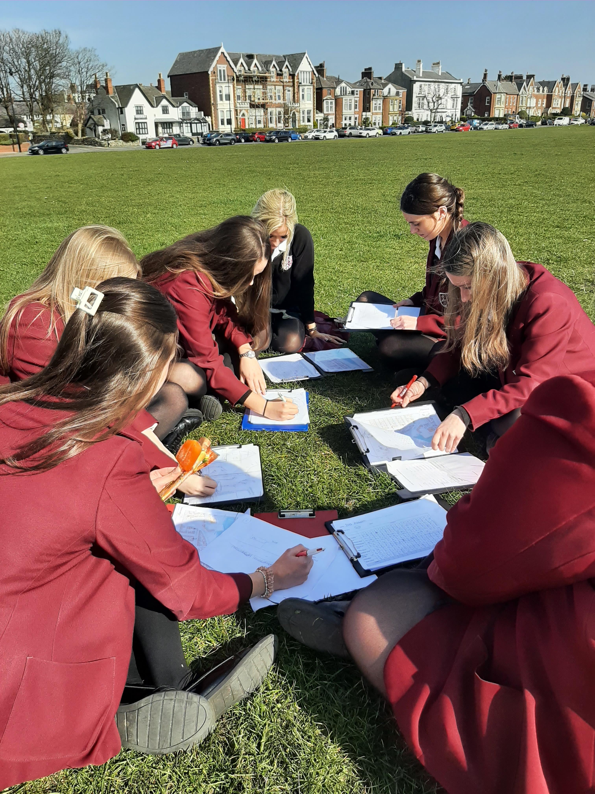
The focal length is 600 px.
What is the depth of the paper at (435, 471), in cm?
180.2
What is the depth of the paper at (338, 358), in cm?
273.6
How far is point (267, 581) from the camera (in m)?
1.375
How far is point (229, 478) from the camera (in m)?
1.846
